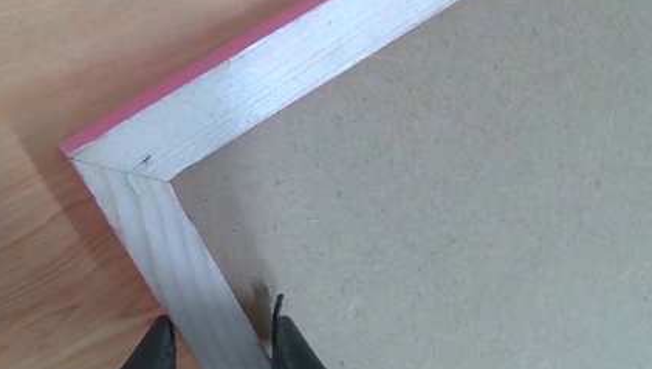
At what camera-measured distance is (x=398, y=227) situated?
0.553 feet

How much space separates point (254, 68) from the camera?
0.141 meters

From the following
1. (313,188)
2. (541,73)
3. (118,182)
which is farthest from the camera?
(541,73)

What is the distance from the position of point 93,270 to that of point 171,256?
0.017 m

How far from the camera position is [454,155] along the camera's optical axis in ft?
0.562

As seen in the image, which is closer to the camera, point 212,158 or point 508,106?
point 212,158

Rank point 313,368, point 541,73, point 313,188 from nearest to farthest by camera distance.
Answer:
point 313,368, point 313,188, point 541,73

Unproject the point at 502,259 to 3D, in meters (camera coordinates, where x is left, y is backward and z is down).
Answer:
(-0.046, -0.184, 0.020)

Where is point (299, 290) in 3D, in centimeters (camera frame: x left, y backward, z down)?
(0.7, -16.1, 2.6)

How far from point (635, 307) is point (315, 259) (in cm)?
10.7

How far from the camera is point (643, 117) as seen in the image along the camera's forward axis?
7.72 inches

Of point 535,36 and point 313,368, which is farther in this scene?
point 535,36

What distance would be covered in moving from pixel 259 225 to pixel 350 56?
4.3cm

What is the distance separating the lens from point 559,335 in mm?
198

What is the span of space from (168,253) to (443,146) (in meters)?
0.072

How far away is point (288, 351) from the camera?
115 mm

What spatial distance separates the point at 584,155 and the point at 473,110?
0.039 m

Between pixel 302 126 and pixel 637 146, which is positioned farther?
pixel 637 146

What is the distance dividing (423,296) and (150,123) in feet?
0.276

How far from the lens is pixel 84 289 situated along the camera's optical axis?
0.461 feet

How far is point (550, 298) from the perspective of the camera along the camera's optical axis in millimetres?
194

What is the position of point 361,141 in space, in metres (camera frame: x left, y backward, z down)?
(-0.008, -0.159, -0.010)

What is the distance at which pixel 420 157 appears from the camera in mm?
167
